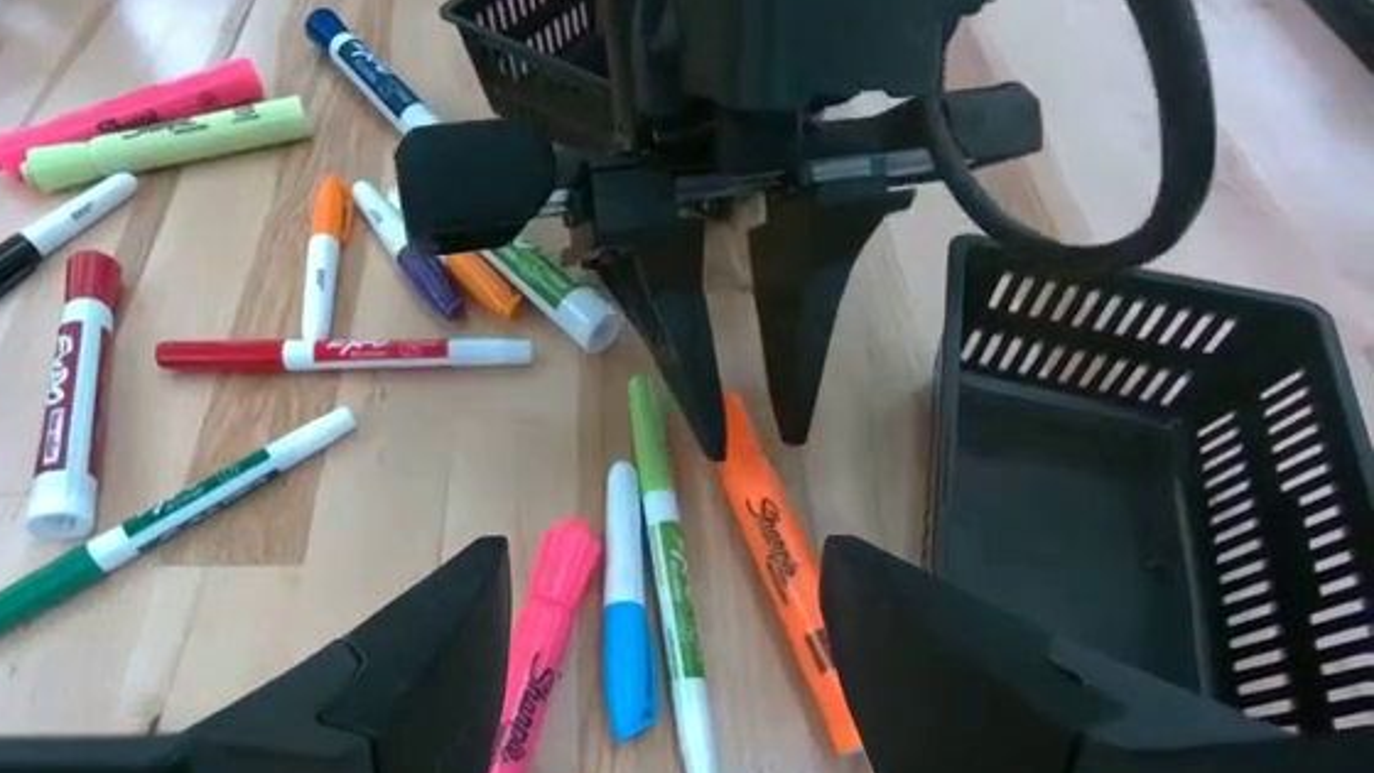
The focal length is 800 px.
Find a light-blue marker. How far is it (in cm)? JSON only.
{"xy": [629, 639], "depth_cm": 22.8}
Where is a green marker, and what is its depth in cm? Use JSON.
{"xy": [116, 546], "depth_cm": 24.5}
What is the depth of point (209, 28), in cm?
41.5
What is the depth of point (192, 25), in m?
0.416
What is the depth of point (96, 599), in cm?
24.5
